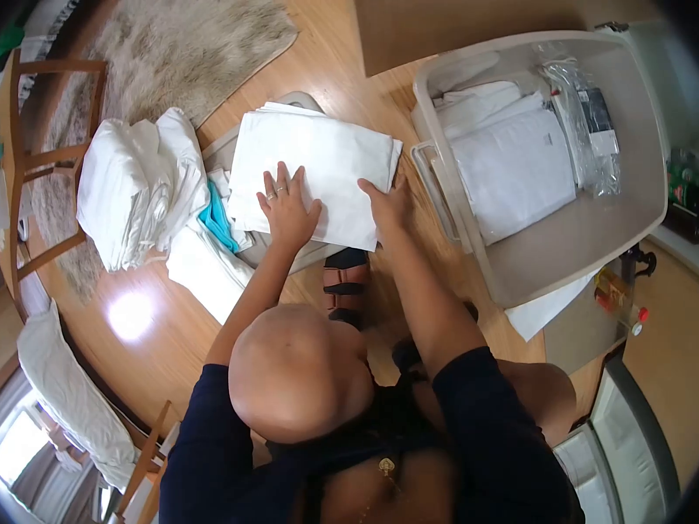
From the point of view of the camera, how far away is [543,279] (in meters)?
0.35

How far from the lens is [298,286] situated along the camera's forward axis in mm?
619

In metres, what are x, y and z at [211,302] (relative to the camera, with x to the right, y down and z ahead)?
(-0.378, 0.109, 0.663)

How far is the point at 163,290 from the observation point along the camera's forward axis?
68.8cm

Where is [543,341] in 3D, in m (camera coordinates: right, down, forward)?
(0.572, 0.227, 0.610)

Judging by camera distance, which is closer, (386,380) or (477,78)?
(477,78)

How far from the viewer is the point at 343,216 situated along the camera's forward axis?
1.555ft

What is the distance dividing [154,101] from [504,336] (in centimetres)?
108.1

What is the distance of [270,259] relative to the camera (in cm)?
38.4

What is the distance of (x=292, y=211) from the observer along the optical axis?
0.42 m

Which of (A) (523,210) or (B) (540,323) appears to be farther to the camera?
(B) (540,323)

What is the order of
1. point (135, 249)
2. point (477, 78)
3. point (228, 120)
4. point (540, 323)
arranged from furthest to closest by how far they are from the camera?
point (540, 323) → point (228, 120) → point (135, 249) → point (477, 78)

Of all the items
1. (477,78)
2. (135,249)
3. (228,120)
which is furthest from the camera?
(228,120)

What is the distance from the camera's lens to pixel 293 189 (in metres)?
0.43

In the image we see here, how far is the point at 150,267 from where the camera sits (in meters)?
0.65

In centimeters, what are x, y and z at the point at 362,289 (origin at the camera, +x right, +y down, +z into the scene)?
(2.6, 5.6, 56.0)

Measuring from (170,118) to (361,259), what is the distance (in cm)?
53.2

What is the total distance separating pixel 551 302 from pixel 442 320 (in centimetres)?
49.2

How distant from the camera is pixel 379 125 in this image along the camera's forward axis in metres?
0.46

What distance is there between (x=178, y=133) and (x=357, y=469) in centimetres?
62.6

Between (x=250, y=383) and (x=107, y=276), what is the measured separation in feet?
3.10

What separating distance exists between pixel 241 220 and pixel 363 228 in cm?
23.3
